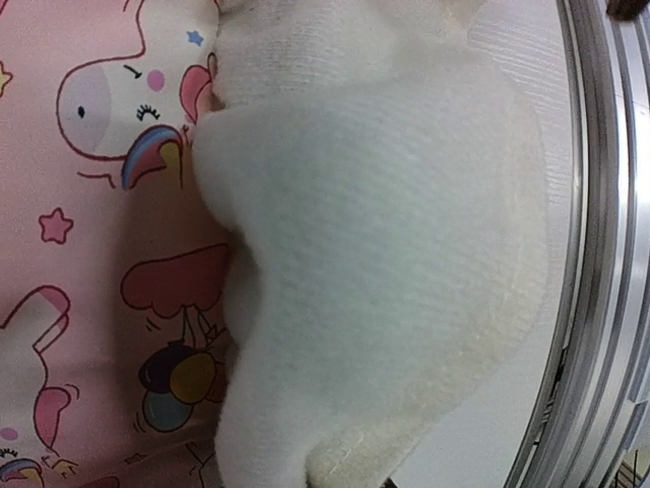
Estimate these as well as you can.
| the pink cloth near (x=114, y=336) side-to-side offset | 4.1 cm left |
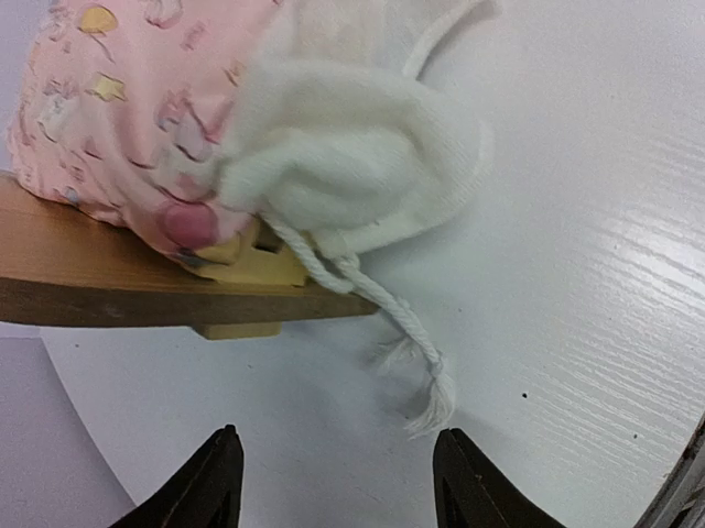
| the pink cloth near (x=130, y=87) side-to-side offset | 6.1 cm left |
